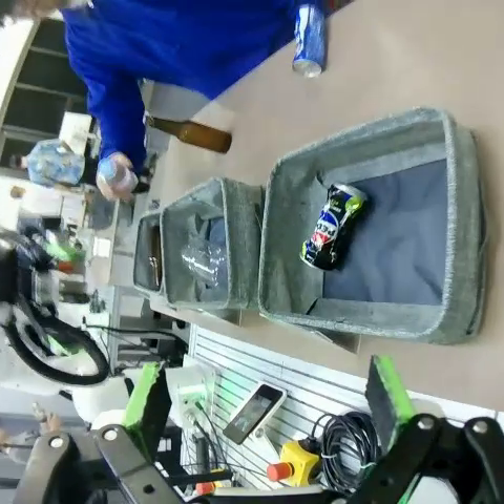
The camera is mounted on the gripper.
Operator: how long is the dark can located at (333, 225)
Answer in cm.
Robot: 11.3
